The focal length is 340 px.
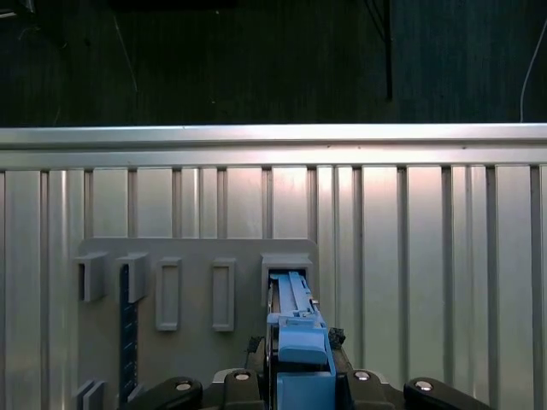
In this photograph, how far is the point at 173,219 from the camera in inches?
11.67

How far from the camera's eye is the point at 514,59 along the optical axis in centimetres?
111.9

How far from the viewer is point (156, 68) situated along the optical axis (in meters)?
1.118

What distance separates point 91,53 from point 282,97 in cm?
65.6

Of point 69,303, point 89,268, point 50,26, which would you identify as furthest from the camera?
point 50,26

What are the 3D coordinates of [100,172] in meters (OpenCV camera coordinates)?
(-0.153, -0.032, 0.297)

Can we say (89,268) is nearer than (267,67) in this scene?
Yes

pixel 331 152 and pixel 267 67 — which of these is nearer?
pixel 331 152

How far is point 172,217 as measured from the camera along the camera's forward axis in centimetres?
29.6

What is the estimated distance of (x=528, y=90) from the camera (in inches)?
44.00

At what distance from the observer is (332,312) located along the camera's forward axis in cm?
29.6

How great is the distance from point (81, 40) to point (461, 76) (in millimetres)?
1276

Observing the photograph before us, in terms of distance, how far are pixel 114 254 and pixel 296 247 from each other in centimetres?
15.5

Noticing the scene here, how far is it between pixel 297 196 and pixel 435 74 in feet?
3.479

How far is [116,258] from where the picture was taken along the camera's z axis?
0.938ft

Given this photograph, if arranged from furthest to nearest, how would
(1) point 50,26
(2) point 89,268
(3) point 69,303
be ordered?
(1) point 50,26 → (3) point 69,303 → (2) point 89,268

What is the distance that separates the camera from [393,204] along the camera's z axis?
298 millimetres

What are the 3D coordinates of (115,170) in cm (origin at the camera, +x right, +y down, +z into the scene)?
(-13.9, -3.4, 29.7)

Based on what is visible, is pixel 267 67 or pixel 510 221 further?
pixel 267 67

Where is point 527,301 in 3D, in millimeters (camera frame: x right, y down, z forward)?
(225, 82, 296)

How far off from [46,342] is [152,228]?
13.9cm

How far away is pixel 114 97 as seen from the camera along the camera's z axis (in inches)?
43.98

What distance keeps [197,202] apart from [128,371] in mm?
149
